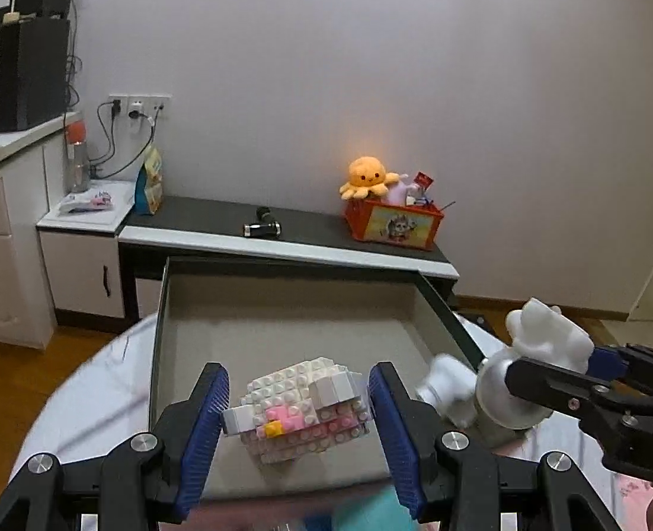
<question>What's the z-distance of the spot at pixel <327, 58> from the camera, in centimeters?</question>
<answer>117</answer>
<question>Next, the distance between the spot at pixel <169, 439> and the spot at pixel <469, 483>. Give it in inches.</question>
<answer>3</answer>
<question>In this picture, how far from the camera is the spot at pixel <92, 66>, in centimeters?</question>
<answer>100</answer>
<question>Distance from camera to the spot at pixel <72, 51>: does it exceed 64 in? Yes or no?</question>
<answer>No</answer>
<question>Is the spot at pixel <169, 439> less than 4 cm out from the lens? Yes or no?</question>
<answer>No</answer>
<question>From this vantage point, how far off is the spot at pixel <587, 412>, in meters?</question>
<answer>0.11</answer>
